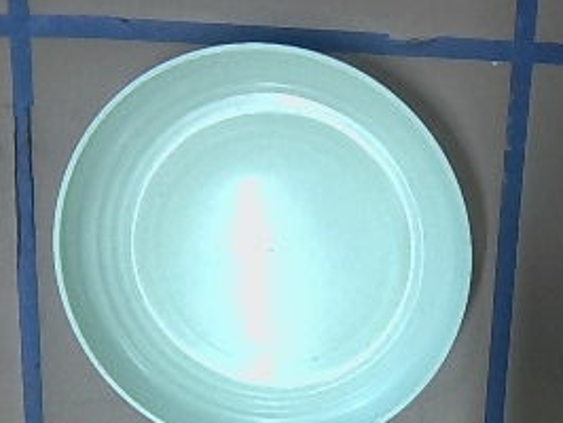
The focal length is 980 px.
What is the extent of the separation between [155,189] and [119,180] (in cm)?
1.8

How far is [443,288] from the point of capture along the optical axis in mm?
480

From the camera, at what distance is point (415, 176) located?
0.48 metres

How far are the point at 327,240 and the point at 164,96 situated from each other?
104 mm

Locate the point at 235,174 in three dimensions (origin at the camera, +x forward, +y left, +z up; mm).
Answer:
(495, 22, 18)

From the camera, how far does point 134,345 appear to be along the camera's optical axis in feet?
1.66

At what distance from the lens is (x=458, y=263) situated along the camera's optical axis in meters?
0.48

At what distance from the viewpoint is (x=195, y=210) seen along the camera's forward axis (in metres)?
0.50

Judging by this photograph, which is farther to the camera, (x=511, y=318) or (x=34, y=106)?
(x=34, y=106)

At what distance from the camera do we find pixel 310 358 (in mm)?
497

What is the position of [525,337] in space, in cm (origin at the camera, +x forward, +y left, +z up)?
(48.0, -12.2, -6.3)

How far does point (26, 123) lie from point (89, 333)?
108 millimetres

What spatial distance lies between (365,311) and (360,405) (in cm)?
4.8

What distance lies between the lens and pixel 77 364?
52.1cm

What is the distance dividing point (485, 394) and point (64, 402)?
21.8cm

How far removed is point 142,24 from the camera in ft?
1.65

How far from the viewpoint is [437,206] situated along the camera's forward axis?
47.7cm

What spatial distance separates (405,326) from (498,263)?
0.06 m

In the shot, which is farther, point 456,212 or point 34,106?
point 34,106

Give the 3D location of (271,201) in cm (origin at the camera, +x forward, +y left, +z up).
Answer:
(49.3, 0.4, 0.4)
